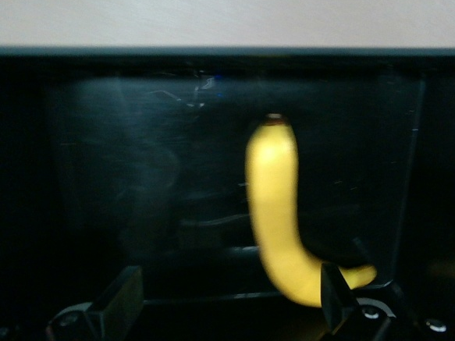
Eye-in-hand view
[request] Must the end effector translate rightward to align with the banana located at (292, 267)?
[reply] Yes.
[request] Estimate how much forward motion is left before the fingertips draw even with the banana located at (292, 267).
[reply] 8.7 centimeters.
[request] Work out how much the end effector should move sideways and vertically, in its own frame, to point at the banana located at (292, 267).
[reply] 4.4 centimeters right; 3.8 centimeters down.
